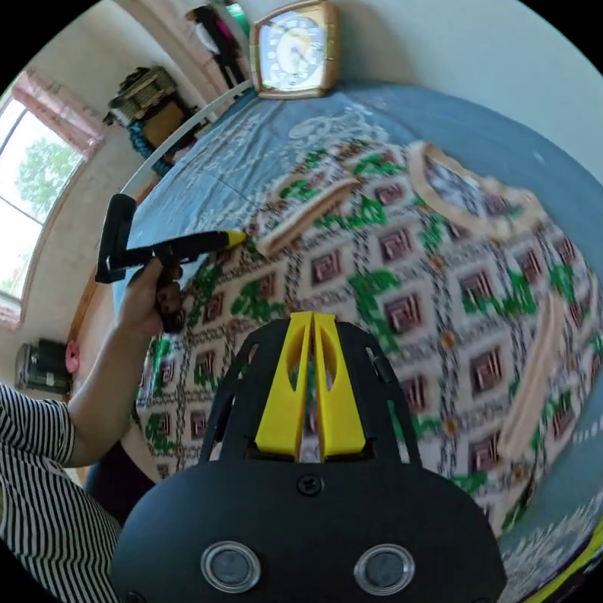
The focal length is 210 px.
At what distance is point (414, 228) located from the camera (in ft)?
1.003

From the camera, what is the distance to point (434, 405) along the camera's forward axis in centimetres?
21.5

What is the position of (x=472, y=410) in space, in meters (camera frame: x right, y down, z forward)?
(0.216, 0.132, 0.192)

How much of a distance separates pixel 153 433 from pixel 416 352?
54.4 centimetres

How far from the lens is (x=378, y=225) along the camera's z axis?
333 mm

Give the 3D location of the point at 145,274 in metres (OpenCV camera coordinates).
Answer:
(-0.282, -0.055, 0.329)

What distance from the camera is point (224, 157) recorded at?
0.647 m

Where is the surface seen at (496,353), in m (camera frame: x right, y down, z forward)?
(0.257, 0.063, 0.204)

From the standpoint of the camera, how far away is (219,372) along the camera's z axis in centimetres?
35.3

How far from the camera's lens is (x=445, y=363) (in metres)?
0.228

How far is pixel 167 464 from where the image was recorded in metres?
0.312

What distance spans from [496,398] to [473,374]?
49 millimetres

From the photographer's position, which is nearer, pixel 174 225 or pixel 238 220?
pixel 238 220

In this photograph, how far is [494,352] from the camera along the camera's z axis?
20.5 cm

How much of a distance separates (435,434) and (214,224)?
61.0 centimetres

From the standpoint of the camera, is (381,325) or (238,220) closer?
(381,325)

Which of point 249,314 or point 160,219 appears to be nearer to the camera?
point 249,314

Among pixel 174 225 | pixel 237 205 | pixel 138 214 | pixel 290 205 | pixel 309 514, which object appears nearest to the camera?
pixel 309 514

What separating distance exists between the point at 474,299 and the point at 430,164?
10.89 inches

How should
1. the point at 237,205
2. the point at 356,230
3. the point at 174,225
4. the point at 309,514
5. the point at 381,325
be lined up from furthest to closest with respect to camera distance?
1. the point at 174,225
2. the point at 237,205
3. the point at 356,230
4. the point at 381,325
5. the point at 309,514

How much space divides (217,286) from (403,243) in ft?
1.179

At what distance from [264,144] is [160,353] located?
2.171ft

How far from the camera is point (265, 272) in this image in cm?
39.1
